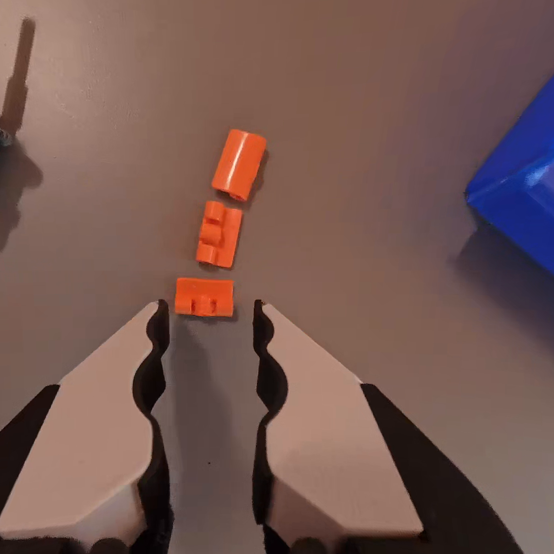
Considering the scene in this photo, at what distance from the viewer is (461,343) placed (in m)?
0.19

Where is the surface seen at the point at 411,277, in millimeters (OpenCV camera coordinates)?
(56, 2, 183)

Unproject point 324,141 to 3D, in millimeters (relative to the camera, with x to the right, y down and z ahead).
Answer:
(17, -54, 178)

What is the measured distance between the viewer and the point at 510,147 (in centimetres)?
17.1

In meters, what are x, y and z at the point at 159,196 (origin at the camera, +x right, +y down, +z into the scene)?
(-0.050, -0.033, 0.162)

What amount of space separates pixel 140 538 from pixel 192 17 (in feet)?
0.72

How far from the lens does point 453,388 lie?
18.5 cm

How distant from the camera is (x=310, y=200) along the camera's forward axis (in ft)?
0.58

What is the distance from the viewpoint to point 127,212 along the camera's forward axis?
15.9 centimetres

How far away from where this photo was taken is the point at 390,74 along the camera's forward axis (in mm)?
185

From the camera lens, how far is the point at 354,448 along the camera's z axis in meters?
0.08

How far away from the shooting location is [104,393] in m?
0.08

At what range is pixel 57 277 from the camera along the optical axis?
15.1cm

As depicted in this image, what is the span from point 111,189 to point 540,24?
18.9cm
